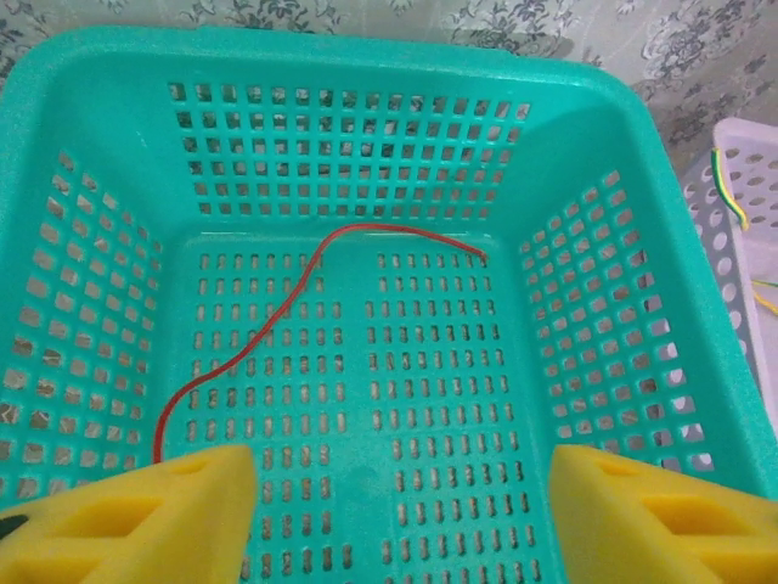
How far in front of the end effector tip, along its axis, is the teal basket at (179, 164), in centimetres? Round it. Looks like 16 cm.
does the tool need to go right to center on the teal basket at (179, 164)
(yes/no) No.
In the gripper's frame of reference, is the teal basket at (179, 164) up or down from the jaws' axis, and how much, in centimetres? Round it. It's 3 cm up in the gripper's frame.
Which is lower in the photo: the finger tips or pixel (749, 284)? In the photo, the finger tips appear lower than pixel (749, 284).
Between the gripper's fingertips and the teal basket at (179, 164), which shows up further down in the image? The gripper's fingertips are further down in the image.
